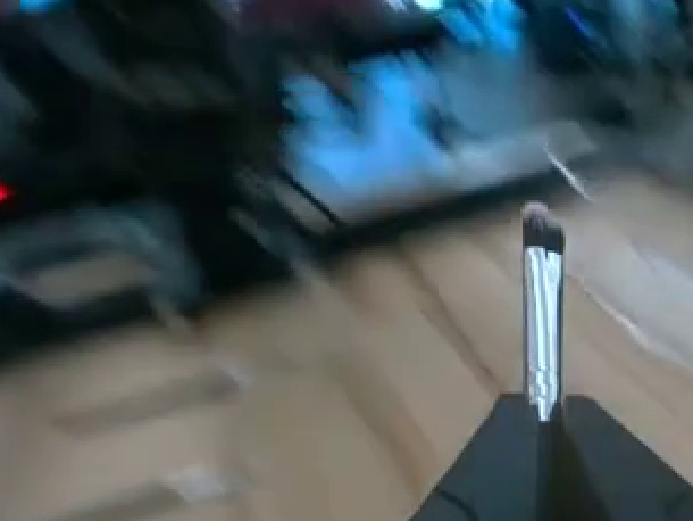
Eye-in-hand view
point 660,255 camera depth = 49.4 cm
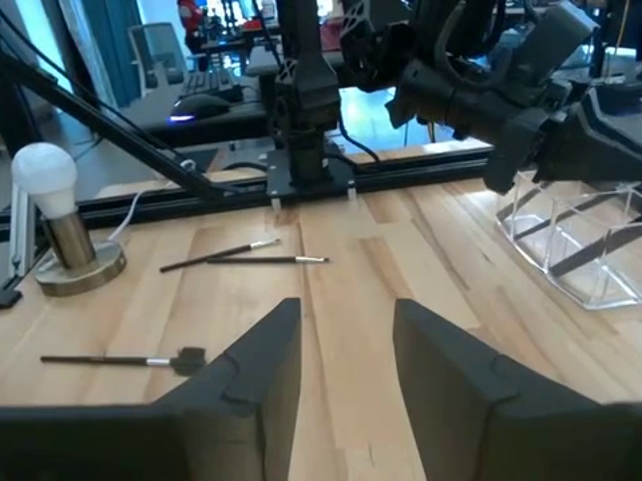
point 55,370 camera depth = 35.6 cm
